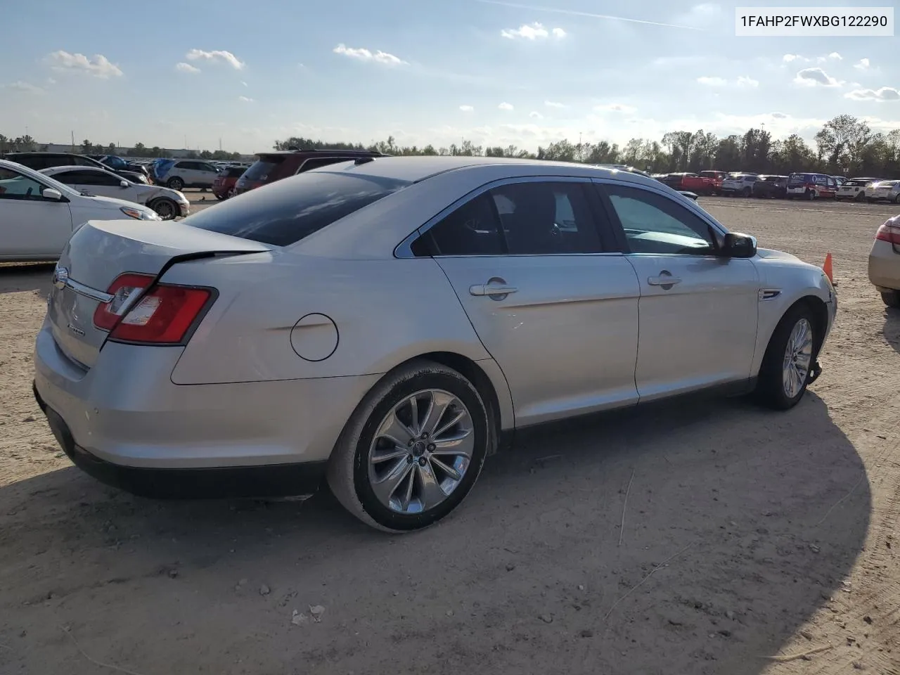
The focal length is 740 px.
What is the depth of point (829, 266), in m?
8.078
